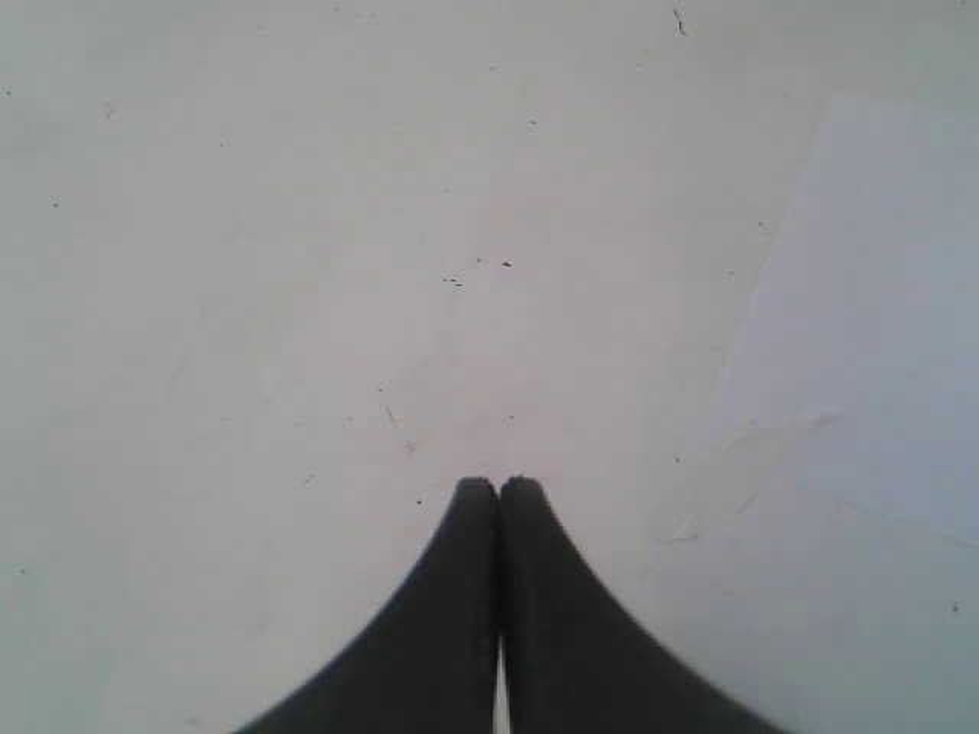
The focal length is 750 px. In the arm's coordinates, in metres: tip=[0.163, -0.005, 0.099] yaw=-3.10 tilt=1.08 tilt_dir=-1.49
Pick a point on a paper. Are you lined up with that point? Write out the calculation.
Paper: at (886, 321)
Going straight down, the gripper lands at: (524, 725)
Error right in the image ≈ 0.139 m
Error up in the image ≈ 0.132 m
Image right, in the arm's axes = (cos(yaw), sin(yaw)) = (cos(-3.10), sin(-3.10)) = (-0.999, -0.042)
Image up, in the arm's axes = (-sin(yaw), cos(yaw)) = (0.042, -0.999)
Move = error right × image right + error up × image up = 0.139 × (-0.999, -0.042) + 0.132 × (0.042, -0.999) = (-0.133, -0.138) m
Target = tip + move = (0.163, -0.005) + (-0.133, -0.138) = (0.030, -0.143) m
Distance to move = √((-0.133)² + (-0.138)²) = 0.192 m
Lined up (within 0.02 m)? 0.192 ≥ 0.02, so no
